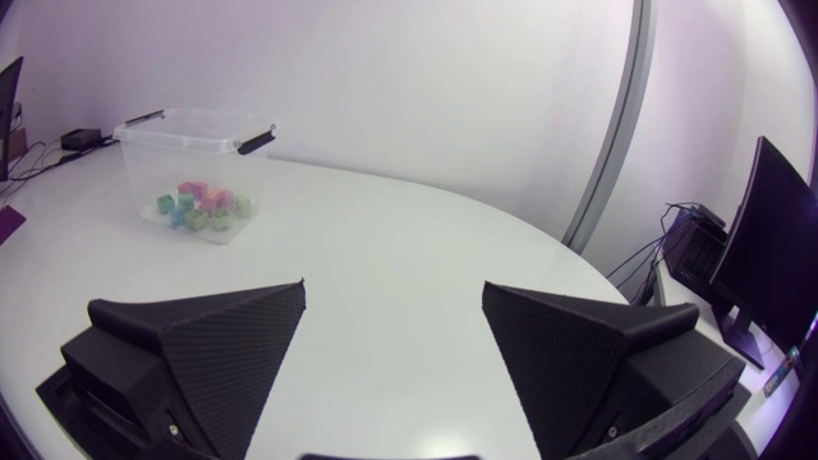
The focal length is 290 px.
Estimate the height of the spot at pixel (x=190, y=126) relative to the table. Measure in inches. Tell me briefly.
Its height is 5.7 inches.

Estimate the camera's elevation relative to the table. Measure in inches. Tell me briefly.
The camera is at 11.1 inches.

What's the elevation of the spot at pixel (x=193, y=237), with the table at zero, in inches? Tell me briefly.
Its height is 0.0 inches.

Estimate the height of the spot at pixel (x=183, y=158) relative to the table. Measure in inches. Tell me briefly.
Its height is 5.7 inches.

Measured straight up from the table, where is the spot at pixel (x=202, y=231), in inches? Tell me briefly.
It's 0.7 inches up.

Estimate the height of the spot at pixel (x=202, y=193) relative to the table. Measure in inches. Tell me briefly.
It's 3.6 inches up.

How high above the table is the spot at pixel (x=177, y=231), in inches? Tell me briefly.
It's 0.0 inches up.

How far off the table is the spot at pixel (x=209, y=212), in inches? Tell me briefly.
It's 2.4 inches up.

